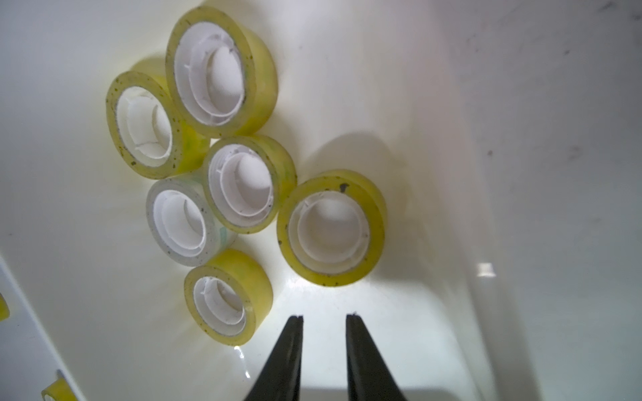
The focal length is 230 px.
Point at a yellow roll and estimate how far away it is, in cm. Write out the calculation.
Pixel: (244, 293)
Opposite edges: (207, 262), (253, 333)
Apparent span = √((253 - 207)² + (333 - 262)²) = 85 px
True span ≈ 4.4 cm
Depth = focal length · true span / apparent span = 230 · 4.4 / 85 = 11.9 cm
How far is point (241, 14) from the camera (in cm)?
9.7
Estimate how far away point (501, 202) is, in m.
0.088
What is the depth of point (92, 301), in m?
0.110
